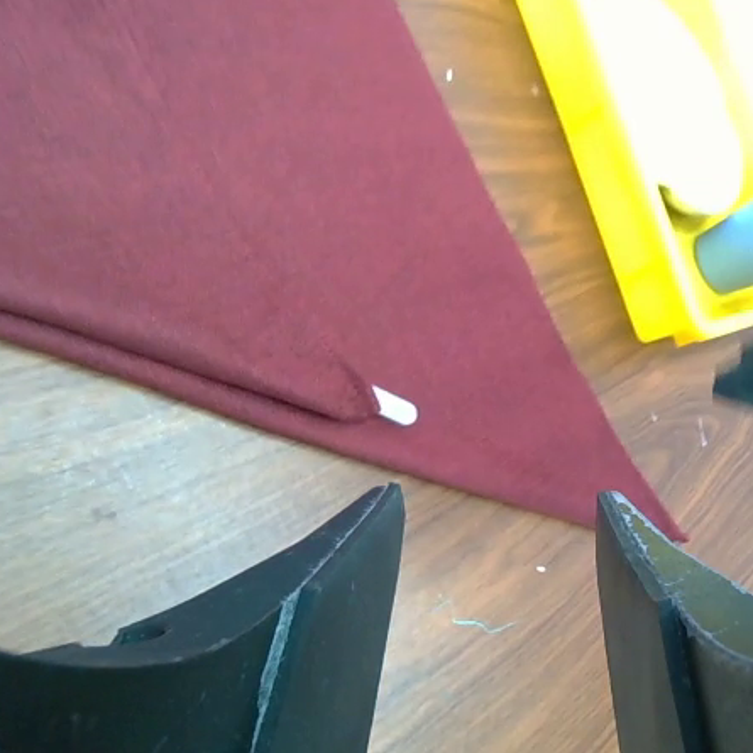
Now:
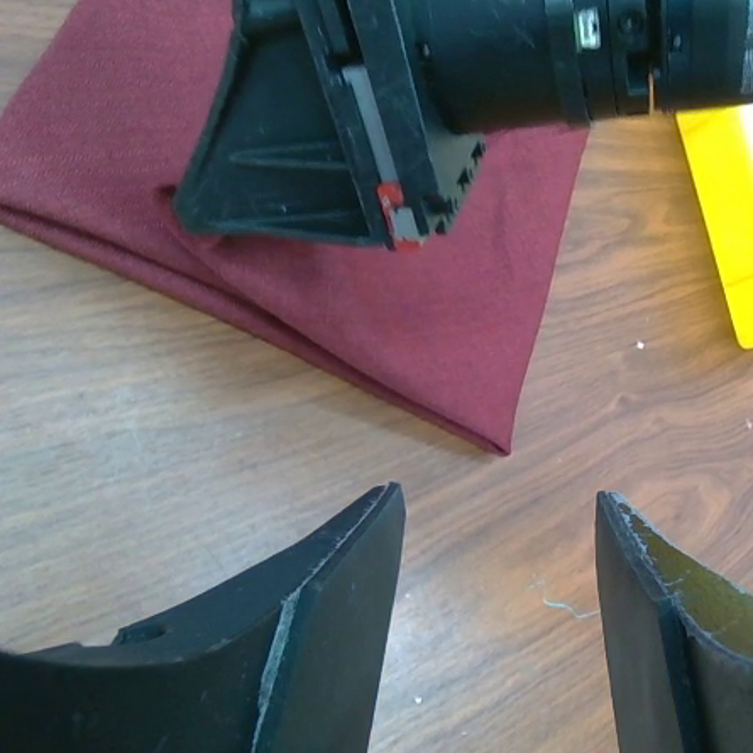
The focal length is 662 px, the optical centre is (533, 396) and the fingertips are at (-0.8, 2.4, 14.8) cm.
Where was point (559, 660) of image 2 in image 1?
[473, 680]
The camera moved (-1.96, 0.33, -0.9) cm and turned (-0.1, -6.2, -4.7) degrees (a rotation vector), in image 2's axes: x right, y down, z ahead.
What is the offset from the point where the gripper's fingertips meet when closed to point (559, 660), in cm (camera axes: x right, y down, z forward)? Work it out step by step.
Same point in image 1: (473, 680)
Lens distortion: small
Without the rotation = (473, 680) rotated by (0.1, 6.2, 4.7) degrees = (522, 674)
Shift in x = 522 - 559 = -37 px
Pixels from centre = 522 - 533 = -11 px
Depth = (focal length × move right - pixels from centre × move ahead) / shift = (662 × (-1.96) - (-11) × (-0.9)) / (-37) = (-1297.52 - 9.9) / (-37) = -1307.42 / (-37) = 35.3 cm
Right of the camera = (x - centre x) × depth / focal length = (559 - 533) × 35.3 / 662 = 1.4 cm
Down from the camera = (y - centre y) × depth / focal length = (660 - 396) × 35.3 / 662 = 14.1 cm
Offset = (right, down, depth) - fingertips = (1.4, 14.1, 35.3) - (-0.8, 2.4, 14.8) = (2.2, 11.7, 20.5) cm
Would closing now pinch that exact spot? no
